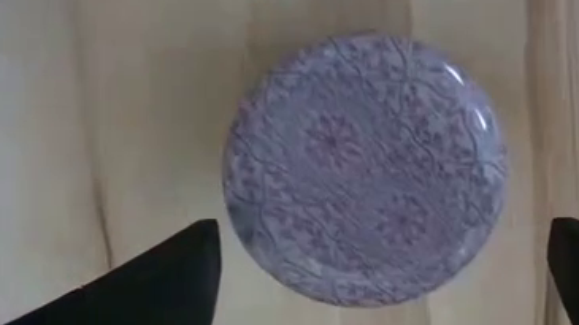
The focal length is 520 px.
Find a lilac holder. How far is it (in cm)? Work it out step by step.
Location: (364, 168)
Edge pixels: (266, 270), (463, 73)
Size in the image = √((463 - 266)² + (270 - 73)²) = 279 px
Physical size ≈ 6.0 cm
Distance = focal length · physical size / size in the image = 520 · 6.0 / 279 = 11.2 cm
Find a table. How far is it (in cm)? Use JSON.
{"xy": [3, 114], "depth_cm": 14.2}
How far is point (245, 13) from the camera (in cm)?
13.8
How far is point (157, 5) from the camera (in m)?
0.137
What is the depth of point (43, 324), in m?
0.064
